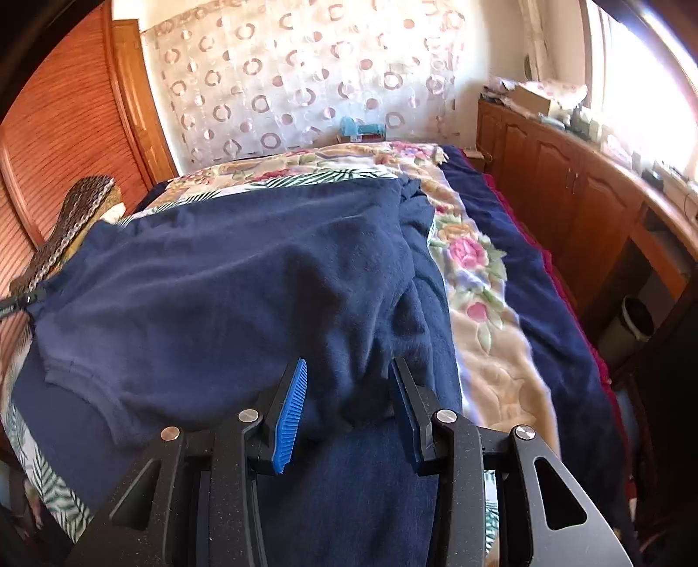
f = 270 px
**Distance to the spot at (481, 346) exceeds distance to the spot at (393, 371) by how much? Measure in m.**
0.32

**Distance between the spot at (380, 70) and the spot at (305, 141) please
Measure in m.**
0.78

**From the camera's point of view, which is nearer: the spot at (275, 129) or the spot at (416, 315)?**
spot at (416, 315)

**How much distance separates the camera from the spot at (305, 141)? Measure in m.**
1.75

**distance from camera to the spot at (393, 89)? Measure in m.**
1.43

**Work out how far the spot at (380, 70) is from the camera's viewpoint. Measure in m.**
1.34

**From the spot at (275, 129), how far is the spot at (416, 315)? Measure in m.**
2.07

